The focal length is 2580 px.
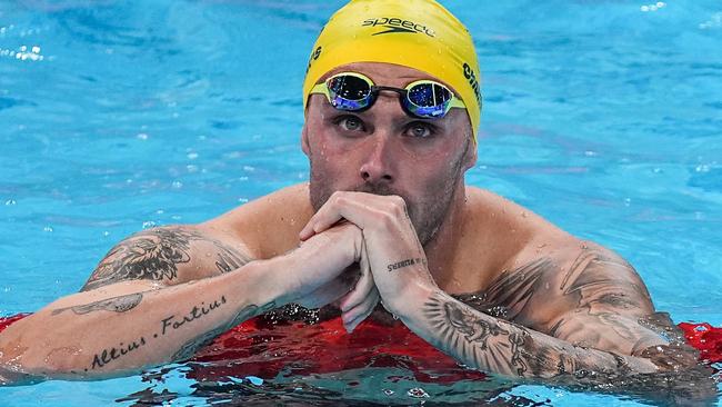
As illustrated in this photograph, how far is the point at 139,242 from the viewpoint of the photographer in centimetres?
862

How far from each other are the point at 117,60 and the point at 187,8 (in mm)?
1730

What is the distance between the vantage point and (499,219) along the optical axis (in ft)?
31.1

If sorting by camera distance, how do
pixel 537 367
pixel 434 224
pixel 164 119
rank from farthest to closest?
pixel 164 119 > pixel 434 224 > pixel 537 367

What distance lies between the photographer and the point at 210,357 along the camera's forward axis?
8.45m

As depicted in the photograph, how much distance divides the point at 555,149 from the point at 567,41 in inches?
163

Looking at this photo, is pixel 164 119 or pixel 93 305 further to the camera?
pixel 164 119

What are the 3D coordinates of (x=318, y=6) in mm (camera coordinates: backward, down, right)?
(-21812, -1670, -362)

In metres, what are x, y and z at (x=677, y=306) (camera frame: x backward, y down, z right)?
(-12.02, 0.48, 1.47)

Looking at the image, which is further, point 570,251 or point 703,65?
point 703,65

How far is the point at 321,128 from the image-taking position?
857 cm

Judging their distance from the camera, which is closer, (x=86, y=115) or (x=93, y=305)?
(x=93, y=305)

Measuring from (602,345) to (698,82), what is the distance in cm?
1067

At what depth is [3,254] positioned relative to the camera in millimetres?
13062

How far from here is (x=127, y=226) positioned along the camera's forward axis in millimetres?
13906

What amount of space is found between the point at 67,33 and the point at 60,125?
3.09 meters

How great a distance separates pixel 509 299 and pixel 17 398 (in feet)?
6.09

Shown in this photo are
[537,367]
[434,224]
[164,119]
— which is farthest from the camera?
[164,119]

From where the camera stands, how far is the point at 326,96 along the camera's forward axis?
8.70 meters

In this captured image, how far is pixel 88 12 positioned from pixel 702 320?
1025 cm

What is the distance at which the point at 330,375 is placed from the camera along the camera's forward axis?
8.09 m

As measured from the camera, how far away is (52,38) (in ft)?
66.1

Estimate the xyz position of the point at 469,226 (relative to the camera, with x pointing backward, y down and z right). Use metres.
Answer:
(-9.40, 0.08, 0.40)
